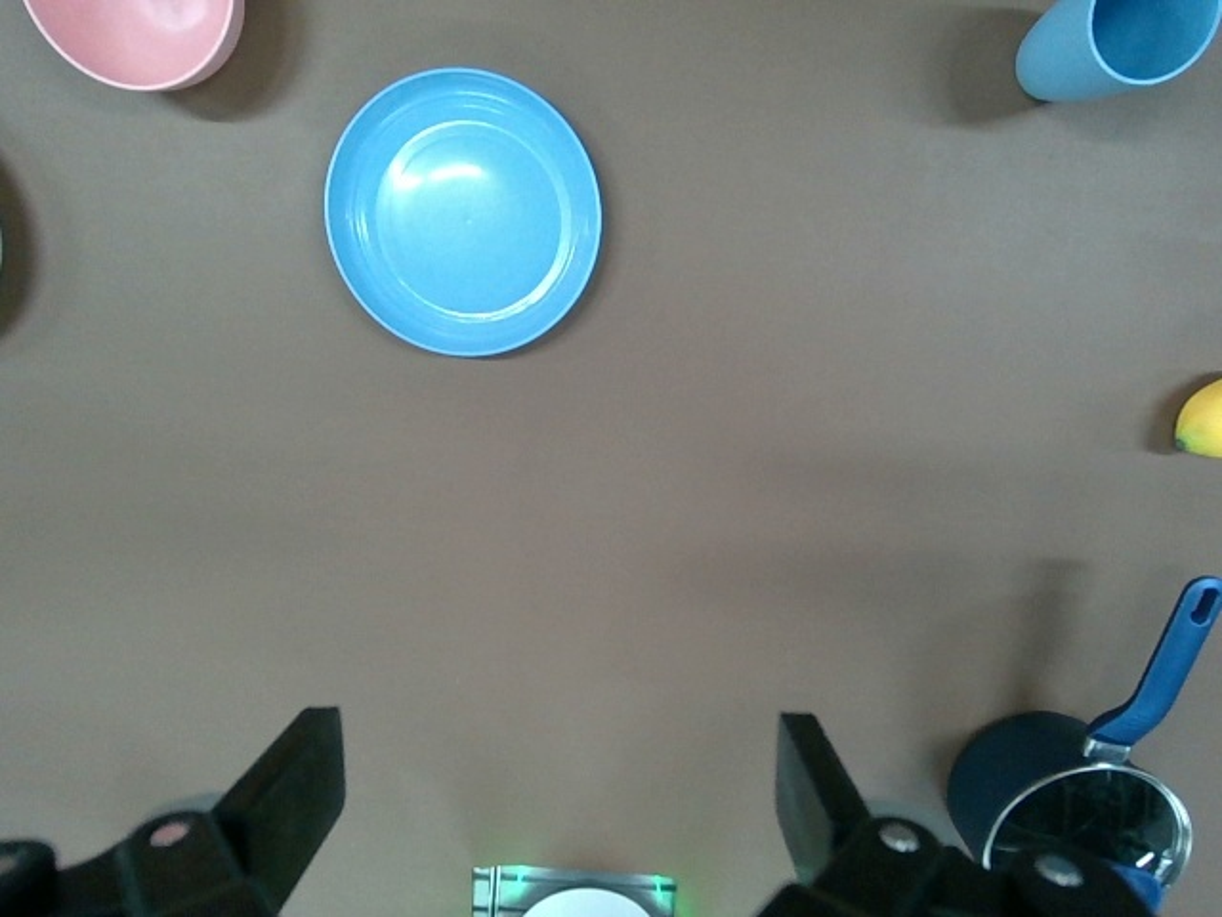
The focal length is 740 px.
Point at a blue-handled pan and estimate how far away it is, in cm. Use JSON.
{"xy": [1081, 803], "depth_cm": 60.3}
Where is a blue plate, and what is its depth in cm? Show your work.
Pixel: (464, 211)
Endpoints: (463, 69), (463, 356)
Apparent span = 356 − 69 = 287 px
True span ≈ 20.0 cm
Depth = focal length × true span ÷ apparent span = 740 × 20.0 ÷ 287 = 51.6 cm
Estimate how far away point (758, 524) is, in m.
0.610
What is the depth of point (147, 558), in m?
0.615
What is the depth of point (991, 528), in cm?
61.3
